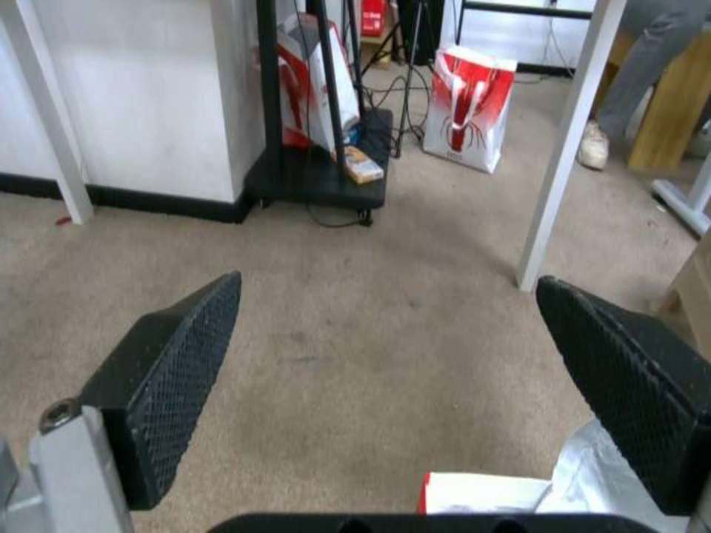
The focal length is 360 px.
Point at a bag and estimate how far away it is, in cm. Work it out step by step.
Position in the image: (472, 84)
Edge pixels: (431, 101), (507, 115)
Span in pixels = sqrt((507 - 431)^2 + (115 - 101)^2) = 77 px
True span: about 28.3 cm
Depth = focal length * true span / span in pixels = 360 * 28.3 / 77 = 132.3 cm
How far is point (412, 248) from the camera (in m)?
1.015
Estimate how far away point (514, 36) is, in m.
2.554
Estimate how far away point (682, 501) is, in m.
0.075
